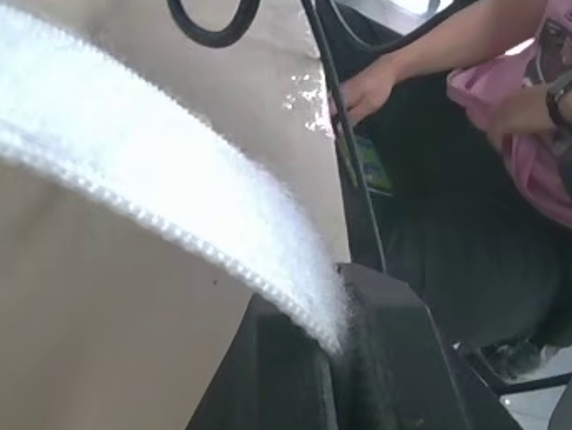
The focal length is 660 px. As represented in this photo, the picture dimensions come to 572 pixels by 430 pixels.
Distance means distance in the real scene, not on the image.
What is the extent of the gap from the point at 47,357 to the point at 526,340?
0.836 metres

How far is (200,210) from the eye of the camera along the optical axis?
0.063 metres

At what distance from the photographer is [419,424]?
60 millimetres

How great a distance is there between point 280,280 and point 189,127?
1.8 centimetres

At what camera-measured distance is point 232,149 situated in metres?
0.070

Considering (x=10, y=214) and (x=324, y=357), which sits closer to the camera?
(x=324, y=357)

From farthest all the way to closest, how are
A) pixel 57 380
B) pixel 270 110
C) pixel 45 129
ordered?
pixel 270 110 → pixel 57 380 → pixel 45 129

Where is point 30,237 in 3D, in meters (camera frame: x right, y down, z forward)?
(-0.071, 0.006, 0.181)

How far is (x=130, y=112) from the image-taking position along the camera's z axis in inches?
2.52

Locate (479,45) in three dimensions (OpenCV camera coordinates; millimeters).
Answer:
(285, -249, 997)

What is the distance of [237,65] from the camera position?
0.990 feet

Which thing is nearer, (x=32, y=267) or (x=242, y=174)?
(x=242, y=174)

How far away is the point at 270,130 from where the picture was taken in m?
0.278

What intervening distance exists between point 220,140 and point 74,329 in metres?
0.114

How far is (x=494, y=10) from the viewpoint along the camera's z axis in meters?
0.982

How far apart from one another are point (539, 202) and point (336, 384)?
0.861 metres

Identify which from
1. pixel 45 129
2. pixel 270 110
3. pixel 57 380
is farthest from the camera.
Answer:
pixel 270 110

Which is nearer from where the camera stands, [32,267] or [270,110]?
[32,267]

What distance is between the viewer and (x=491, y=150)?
3.061 ft

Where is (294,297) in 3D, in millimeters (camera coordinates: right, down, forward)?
(1, 9, 67)

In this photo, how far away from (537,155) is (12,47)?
0.874m

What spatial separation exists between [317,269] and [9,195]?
0.467ft

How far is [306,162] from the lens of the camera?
27.2 cm
